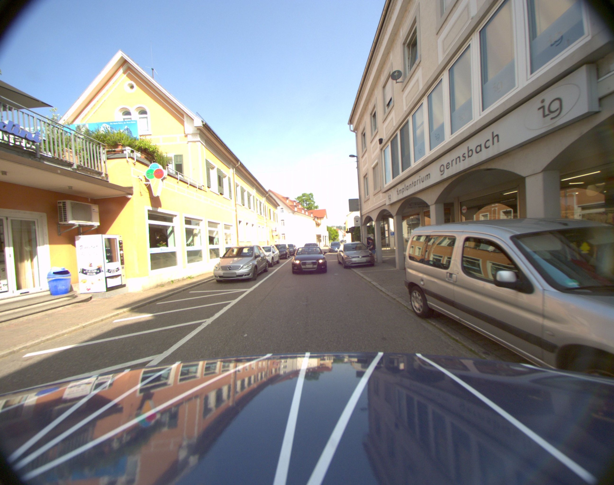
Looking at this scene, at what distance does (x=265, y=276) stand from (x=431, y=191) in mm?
8305

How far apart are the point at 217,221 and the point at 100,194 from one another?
7.50 metres

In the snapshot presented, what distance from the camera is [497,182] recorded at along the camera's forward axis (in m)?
7.10

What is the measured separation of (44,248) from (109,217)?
1.85 metres

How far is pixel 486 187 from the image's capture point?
7.87m

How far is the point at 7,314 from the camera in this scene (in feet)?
16.3

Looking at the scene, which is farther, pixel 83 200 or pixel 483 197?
pixel 483 197

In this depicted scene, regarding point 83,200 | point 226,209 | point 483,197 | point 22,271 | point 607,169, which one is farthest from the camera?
point 226,209

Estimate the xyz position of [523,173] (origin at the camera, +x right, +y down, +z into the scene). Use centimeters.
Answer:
(403, -133, 404)

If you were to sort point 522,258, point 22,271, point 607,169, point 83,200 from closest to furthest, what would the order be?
1. point 522,258
2. point 607,169
3. point 22,271
4. point 83,200

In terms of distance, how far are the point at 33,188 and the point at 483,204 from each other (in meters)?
16.2

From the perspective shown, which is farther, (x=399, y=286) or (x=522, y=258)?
(x=399, y=286)

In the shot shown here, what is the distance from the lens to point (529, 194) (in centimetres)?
396

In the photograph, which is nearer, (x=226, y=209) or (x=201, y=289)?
(x=201, y=289)

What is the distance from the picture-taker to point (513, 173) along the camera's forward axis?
423 cm

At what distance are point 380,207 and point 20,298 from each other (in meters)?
13.8

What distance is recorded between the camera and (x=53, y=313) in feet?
17.9

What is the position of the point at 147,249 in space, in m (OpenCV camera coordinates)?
(-6.02, 0.16, 8.07)

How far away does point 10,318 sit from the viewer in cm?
491

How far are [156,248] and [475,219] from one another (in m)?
14.6

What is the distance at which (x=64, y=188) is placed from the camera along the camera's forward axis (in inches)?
233

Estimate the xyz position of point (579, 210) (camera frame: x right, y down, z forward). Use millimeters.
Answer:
(12596, -1607, 10030)

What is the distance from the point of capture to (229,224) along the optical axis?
642 inches
